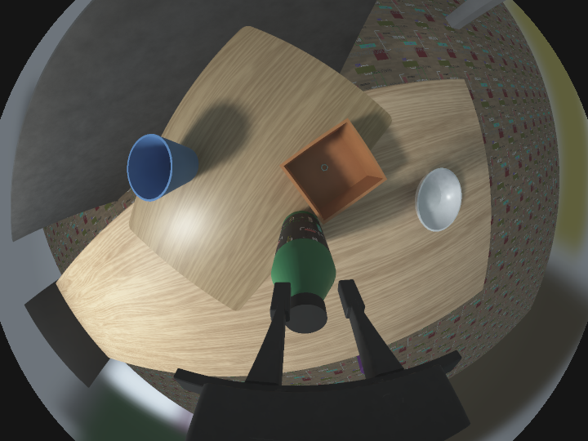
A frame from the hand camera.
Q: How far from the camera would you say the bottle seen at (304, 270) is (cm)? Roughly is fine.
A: About 15 cm.
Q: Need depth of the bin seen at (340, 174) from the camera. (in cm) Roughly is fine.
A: About 28 cm.
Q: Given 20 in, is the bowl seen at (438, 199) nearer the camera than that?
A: Yes.
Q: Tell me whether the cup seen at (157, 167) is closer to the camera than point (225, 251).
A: Yes.
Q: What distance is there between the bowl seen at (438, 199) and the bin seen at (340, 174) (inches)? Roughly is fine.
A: About 8 in.
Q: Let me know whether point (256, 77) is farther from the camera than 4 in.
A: Yes.
